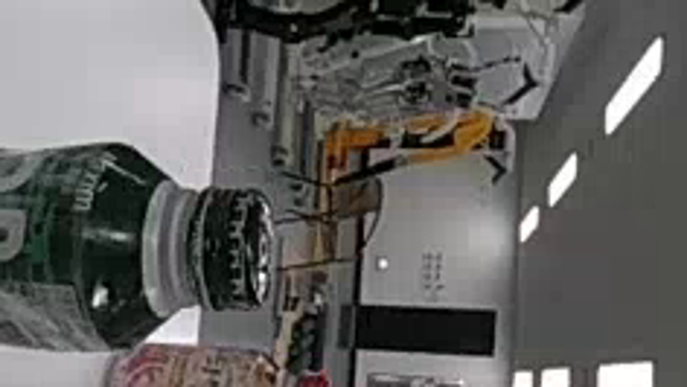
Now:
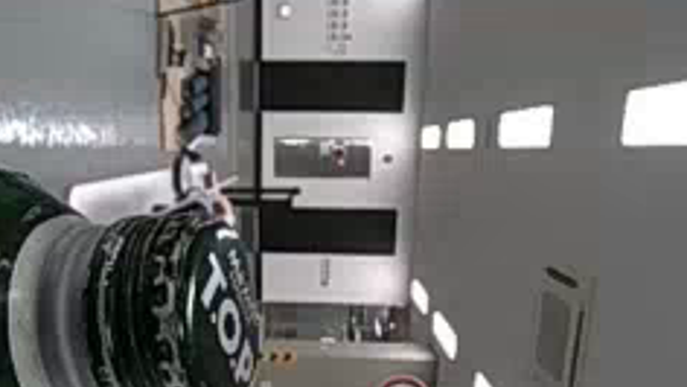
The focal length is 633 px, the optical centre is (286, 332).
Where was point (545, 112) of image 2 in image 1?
[646, 367]
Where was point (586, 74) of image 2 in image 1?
[686, 336]
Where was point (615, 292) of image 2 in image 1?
out of view
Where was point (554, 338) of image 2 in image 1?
out of view
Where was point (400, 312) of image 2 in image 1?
out of view
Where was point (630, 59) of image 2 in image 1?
out of view
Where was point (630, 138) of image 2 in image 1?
out of view
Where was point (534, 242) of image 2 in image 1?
out of view
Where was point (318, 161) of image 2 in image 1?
out of view
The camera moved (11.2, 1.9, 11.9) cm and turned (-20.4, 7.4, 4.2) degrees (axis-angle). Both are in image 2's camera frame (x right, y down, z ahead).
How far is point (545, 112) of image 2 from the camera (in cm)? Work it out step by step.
Match in image 1: (646, 367)
Lens distortion: small
With the camera's turn undone = (646, 367) rotated by (20.4, -7.4, -4.2) degrees = (552, 117)
Shift in x = 552 - 545 = 7 px, too small to triangulate
Estimated depth ≈ 472.8 cm
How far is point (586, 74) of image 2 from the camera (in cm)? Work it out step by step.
Match in image 1: (686, 336)
Lens distortion: small
With the camera's turn undone = (686, 336) rotated by (20.4, -7.4, -4.2) degrees = (593, 82)
Shift in y = 82 - 74 = 8 px, too small to triangulate
Estimated depth ≈ 399.0 cm
